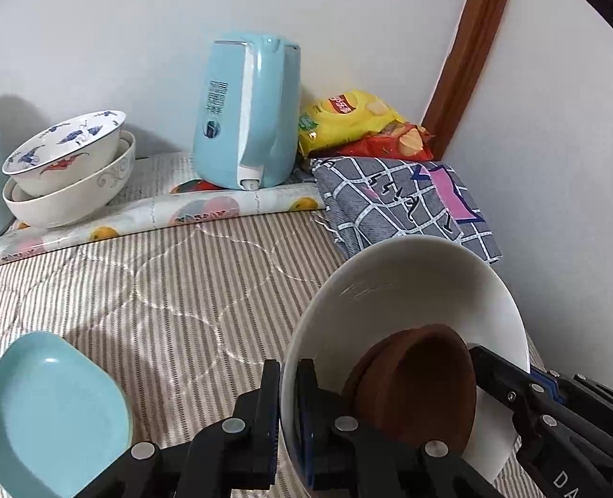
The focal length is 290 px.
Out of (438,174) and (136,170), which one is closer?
(136,170)

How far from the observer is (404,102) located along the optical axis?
54.7cm

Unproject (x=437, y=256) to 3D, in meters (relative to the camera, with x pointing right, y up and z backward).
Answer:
(0.058, -0.002, -0.121)

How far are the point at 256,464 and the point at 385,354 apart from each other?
60mm

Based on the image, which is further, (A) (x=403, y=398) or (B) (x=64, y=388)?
(B) (x=64, y=388)

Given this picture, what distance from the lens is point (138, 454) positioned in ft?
0.17

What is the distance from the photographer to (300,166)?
438 mm

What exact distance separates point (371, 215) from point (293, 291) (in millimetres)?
117

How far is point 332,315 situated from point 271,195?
0.26 meters

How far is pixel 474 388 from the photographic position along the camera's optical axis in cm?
10.9

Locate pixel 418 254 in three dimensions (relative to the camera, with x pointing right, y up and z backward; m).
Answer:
(0.048, -0.001, -0.120)

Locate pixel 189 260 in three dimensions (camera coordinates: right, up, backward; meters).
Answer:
(-0.123, -0.010, -0.292)

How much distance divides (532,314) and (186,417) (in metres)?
0.59

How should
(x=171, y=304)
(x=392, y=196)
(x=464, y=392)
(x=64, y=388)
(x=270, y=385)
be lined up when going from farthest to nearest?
(x=392, y=196)
(x=171, y=304)
(x=64, y=388)
(x=464, y=392)
(x=270, y=385)

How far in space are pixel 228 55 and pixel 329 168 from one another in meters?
0.18

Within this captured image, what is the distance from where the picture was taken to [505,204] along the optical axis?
481mm

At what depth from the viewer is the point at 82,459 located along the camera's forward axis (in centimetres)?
12.8

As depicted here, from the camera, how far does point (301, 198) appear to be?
0.36m

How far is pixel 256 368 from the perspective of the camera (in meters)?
0.23

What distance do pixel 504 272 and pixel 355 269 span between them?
1.813 ft

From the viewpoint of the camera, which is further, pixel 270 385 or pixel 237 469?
pixel 270 385

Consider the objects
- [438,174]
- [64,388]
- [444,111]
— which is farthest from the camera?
[444,111]

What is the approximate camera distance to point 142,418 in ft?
0.57
